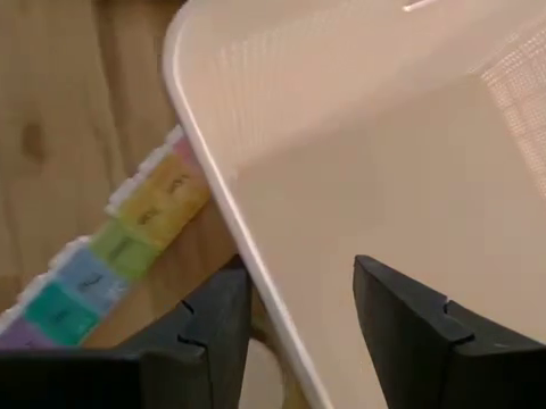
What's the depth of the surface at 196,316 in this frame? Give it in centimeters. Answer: 6.8 centimeters
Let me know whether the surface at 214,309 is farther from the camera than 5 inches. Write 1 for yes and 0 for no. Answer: 0
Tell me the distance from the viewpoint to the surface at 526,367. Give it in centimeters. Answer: 4.3 centimeters
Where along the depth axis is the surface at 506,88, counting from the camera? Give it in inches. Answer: 11.2 inches
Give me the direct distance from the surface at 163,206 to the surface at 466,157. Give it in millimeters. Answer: 237 millimeters
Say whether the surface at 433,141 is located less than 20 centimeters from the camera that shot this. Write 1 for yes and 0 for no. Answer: 0
